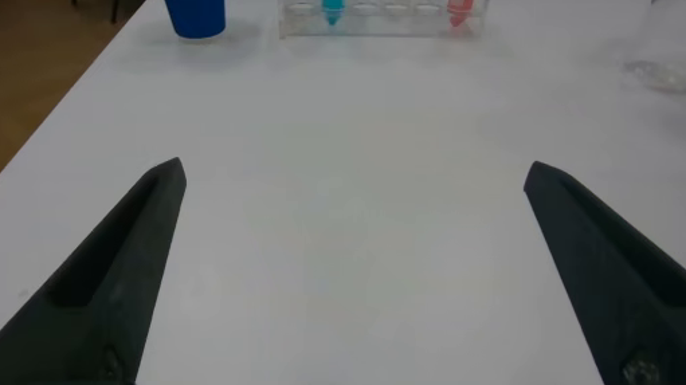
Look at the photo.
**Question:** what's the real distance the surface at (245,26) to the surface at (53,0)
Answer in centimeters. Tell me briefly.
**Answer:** About 264.2 cm apart.

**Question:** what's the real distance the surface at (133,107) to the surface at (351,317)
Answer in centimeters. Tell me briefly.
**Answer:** About 28.6 cm apart.

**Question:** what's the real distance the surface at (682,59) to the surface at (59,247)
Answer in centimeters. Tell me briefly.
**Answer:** About 54.4 cm apart.

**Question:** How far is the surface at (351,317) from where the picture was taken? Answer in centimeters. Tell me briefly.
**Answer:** Looks like 24.3 cm.

